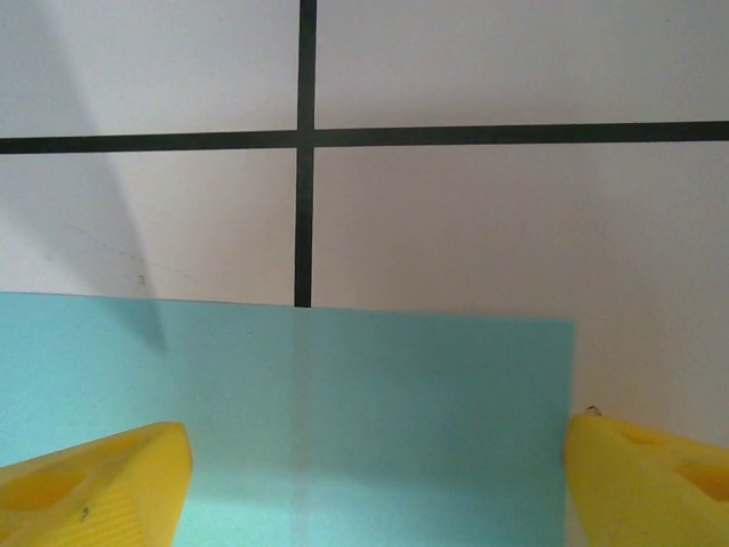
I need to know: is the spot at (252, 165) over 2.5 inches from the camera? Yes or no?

Yes

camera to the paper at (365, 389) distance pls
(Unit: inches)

3.9 inches

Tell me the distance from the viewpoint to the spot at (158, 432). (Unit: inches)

3.3 inches

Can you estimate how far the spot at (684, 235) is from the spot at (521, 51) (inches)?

2.0 inches

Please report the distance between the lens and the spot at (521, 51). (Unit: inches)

3.7 inches

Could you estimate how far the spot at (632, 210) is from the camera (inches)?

3.6 inches

